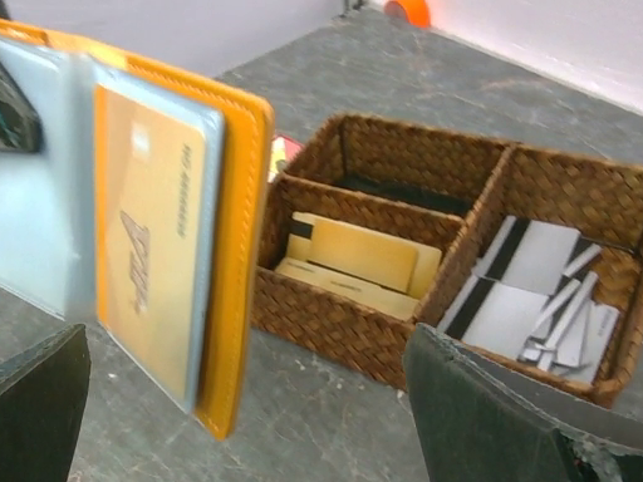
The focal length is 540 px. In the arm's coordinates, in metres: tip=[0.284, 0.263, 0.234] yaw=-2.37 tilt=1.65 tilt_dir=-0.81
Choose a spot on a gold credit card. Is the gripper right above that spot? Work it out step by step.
Gold credit card: pixel (150, 146)
Going straight down, the gripper lands at: (246, 333)
Error right in the picture ~ -0.019 m
Error up in the picture ~ 0.035 m
Picture right, in the arm's axes = (cos(yaw), sin(yaw)) = (cos(-2.37), sin(-2.37)) = (-0.717, -0.697)
Picture up, in the arm's axes = (-sin(yaw), cos(yaw)) = (0.697, -0.717)
Move = error right * picture right + error up * picture up = -0.019 * (-0.717, -0.697) + 0.035 * (0.697, -0.717) = (0.038, -0.012) m
Goal = tip + move = (0.284, 0.263) + (0.038, -0.012) = (0.322, 0.251) m
Length of the move = sqrt(0.038**2 + (-0.012)**2) = 0.040 m
Lined up (within 0.02 m)? 0.040 >= 0.02, so no
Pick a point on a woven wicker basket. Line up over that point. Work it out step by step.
Woven wicker basket: pixel (612, 198)
Going straight down, the gripper lands at: (246, 333)
Error right in the picture ~ 0.235 m
Error up in the picture ~ 0.217 m
Picture right, in the arm's axes = (cos(yaw), sin(yaw)) = (cos(-2.37), sin(-2.37)) = (-0.717, -0.697)
Picture up, in the arm's axes = (-sin(yaw), cos(yaw)) = (0.697, -0.717)
Move = error right * picture right + error up * picture up = 0.235 * (-0.717, -0.697) + 0.217 * (0.697, -0.717) = (-0.017, -0.319) m
Goal = tip + move = (0.284, 0.263) + (-0.017, -0.319) = (0.267, -0.056) m
Length of the move = sqrt((-0.017)**2 + (-0.319)**2) = 0.319 m
Lined up before moving (within 0.02 m)? 0.319 >= 0.02, so no
